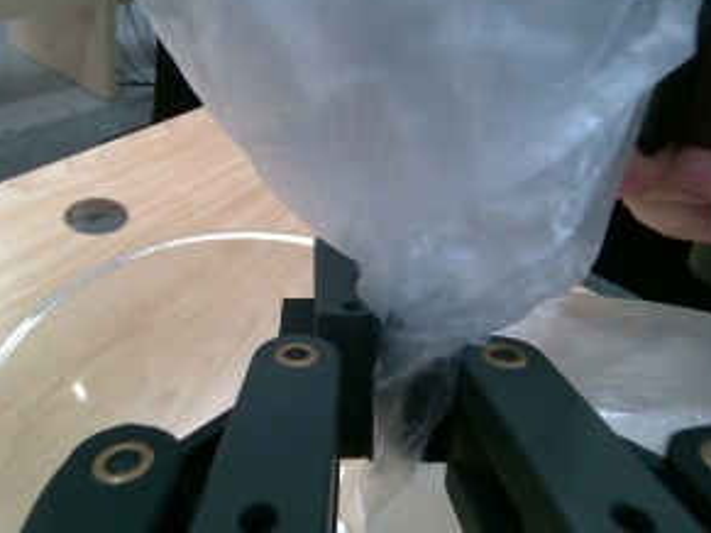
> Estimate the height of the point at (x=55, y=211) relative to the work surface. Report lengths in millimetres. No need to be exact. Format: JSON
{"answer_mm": 0}
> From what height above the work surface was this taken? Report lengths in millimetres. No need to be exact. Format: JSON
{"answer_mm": 288}
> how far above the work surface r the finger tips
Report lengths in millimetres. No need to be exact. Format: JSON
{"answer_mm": 216}
